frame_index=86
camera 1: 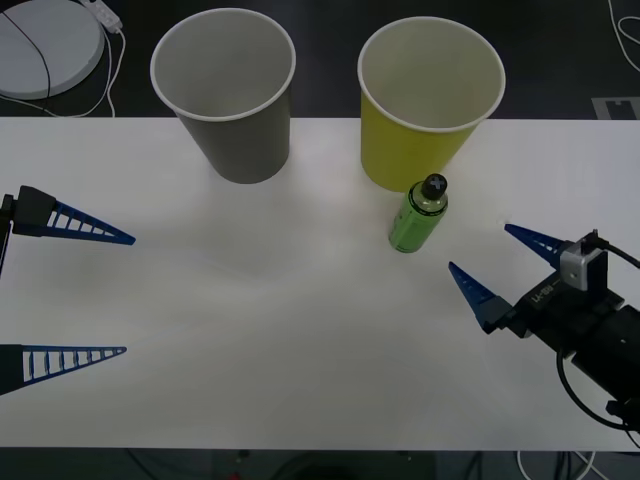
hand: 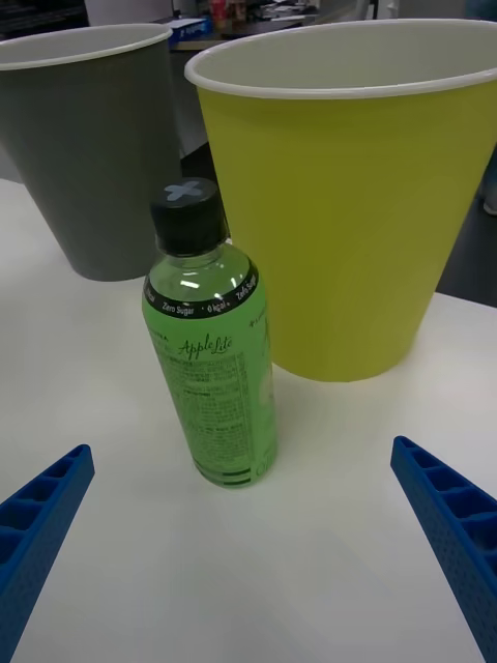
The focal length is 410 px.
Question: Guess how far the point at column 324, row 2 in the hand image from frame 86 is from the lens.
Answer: 2.238m

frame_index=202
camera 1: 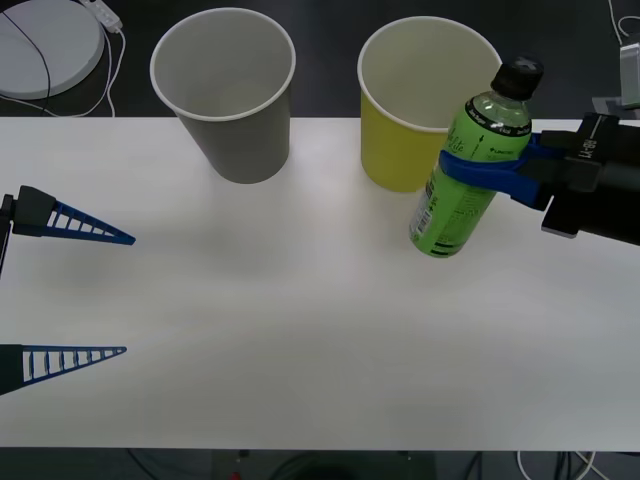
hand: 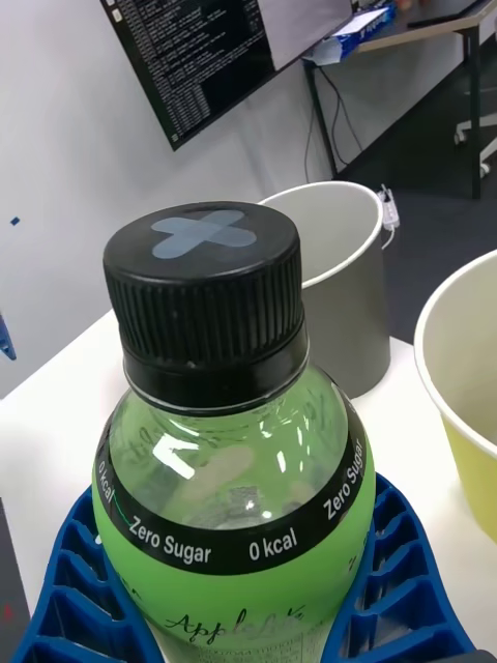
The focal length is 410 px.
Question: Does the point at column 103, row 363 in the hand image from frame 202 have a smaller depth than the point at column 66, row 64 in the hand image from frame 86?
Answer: no

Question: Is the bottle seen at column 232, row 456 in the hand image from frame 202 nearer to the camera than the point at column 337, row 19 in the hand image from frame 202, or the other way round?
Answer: the bottle seen at column 232, row 456 in the hand image from frame 202

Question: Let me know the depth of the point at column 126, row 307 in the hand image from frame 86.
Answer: 0.453m

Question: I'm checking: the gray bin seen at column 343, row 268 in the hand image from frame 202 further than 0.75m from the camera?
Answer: no

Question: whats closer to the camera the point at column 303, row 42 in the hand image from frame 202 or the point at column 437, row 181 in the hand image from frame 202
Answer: the point at column 303, row 42 in the hand image from frame 202

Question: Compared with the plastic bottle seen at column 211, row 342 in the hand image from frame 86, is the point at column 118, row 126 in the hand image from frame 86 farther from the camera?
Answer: yes

